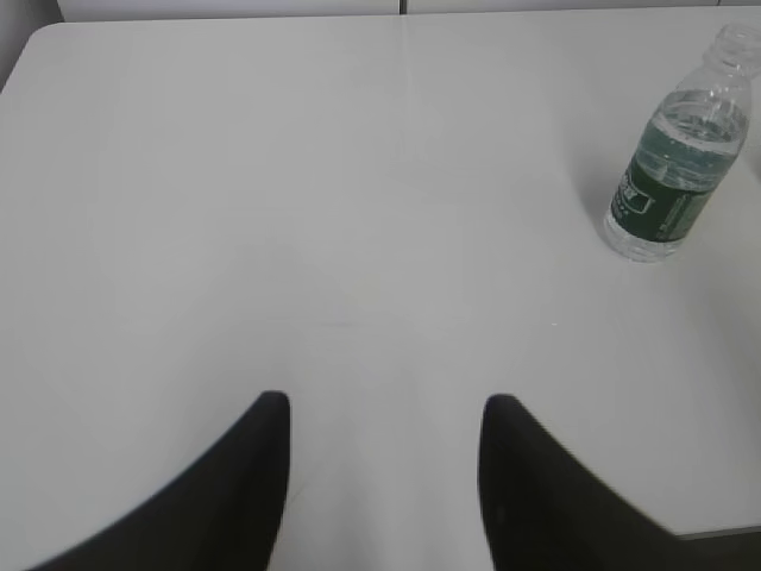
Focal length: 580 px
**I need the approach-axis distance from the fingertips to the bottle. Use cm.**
28 centimeters

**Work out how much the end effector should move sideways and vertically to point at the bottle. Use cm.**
Right by 19 centimeters and up by 1 centimeter

